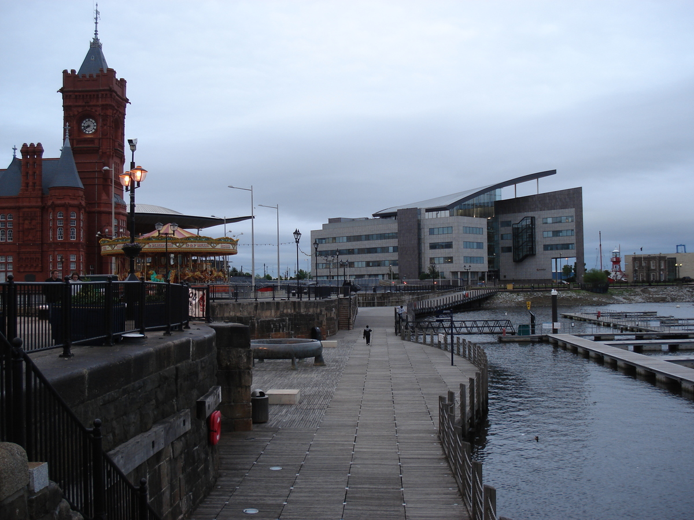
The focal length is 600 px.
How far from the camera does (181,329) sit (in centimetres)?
1212

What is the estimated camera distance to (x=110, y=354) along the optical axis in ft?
25.4

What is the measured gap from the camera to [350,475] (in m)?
12.9

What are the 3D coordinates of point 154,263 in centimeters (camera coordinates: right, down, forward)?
(-1487, 25, 4612)

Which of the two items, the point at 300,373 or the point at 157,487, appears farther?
the point at 300,373

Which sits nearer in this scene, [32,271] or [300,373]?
[300,373]

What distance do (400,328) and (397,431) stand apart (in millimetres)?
30135

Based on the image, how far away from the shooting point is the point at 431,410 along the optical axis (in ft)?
61.7

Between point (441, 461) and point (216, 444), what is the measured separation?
5.22 meters

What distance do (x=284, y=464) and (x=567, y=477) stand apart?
9.00 metres

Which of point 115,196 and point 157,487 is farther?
point 115,196

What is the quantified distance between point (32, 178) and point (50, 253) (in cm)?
751

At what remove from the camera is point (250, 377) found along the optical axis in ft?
50.9

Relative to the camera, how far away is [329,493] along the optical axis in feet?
39.1

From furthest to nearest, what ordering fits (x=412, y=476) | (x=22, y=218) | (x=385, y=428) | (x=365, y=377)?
(x=22, y=218), (x=365, y=377), (x=385, y=428), (x=412, y=476)

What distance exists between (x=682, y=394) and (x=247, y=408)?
22761mm

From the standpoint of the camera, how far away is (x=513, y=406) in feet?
86.9

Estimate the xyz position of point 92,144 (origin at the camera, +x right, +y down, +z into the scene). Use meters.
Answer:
(-28.21, -12.81, 66.19)

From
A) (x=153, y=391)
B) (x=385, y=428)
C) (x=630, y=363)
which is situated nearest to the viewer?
(x=153, y=391)

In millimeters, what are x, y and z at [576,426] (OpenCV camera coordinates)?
(8838, 6431, 22984)

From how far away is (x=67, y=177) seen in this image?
6003cm

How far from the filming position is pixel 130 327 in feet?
31.0

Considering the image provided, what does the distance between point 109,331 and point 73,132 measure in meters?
66.3
